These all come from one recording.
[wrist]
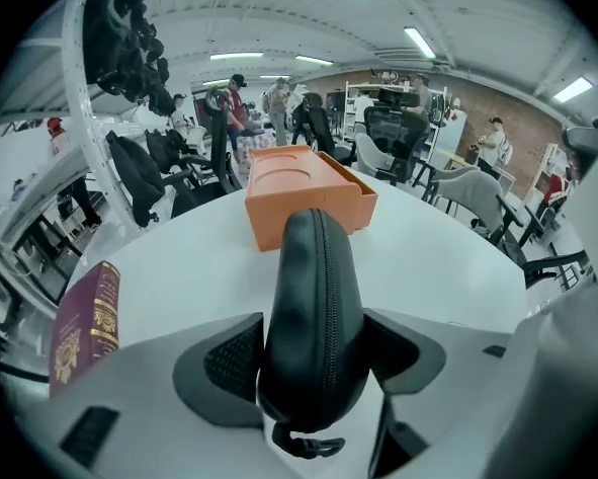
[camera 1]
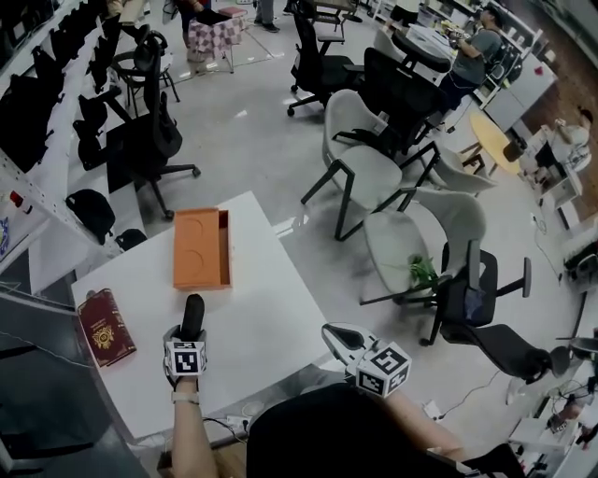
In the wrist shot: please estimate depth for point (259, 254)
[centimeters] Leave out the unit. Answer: 21.4
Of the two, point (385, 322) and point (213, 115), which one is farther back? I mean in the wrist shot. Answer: point (213, 115)
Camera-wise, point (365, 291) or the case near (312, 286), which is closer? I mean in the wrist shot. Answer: case near (312, 286)
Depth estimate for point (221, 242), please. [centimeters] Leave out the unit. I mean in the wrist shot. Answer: 23.6
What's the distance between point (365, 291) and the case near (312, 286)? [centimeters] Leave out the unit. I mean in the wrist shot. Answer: 10.1
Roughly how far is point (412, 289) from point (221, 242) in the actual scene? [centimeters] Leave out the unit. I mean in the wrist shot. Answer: 28.6
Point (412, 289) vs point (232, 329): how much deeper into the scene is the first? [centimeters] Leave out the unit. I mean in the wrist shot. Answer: 8.1
